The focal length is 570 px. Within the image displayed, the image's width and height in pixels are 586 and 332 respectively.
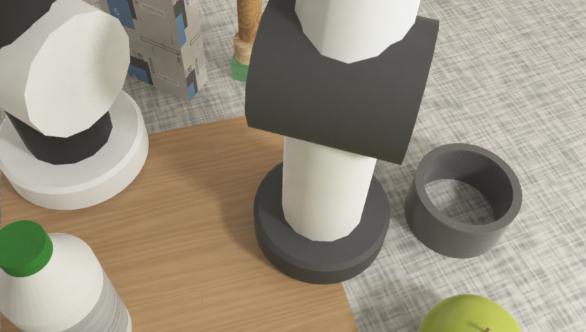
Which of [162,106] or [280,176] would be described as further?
[162,106]

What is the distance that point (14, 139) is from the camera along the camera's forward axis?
50.9 centimetres

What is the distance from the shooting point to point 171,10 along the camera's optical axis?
0.490 meters

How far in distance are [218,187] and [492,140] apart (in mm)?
280

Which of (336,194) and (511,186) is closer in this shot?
(336,194)

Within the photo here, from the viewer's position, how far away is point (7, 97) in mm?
390

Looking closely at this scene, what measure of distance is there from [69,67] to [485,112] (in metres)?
0.410

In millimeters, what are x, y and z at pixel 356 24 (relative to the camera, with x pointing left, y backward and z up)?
(-33, -292, 73)

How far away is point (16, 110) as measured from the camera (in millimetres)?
393

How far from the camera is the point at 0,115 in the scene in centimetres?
57.1

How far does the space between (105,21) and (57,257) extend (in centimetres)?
17.6

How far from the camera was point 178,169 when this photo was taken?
53.9 cm

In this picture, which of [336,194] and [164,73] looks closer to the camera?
[336,194]

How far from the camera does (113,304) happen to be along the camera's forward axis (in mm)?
399

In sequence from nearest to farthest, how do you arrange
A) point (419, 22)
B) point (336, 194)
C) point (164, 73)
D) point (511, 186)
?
point (419, 22) → point (336, 194) → point (511, 186) → point (164, 73)

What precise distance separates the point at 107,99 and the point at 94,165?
71 millimetres

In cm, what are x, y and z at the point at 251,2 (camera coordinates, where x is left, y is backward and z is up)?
(3.8, -52.2, 15.1)

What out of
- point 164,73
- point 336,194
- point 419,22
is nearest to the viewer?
point 419,22

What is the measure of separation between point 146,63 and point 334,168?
0.933 ft

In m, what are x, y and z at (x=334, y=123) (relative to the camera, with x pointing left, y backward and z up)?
(-0.024, -0.320, 0.024)

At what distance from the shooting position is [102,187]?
0.497 m

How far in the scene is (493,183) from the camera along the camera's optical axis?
515 mm

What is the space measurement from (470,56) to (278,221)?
1.056ft
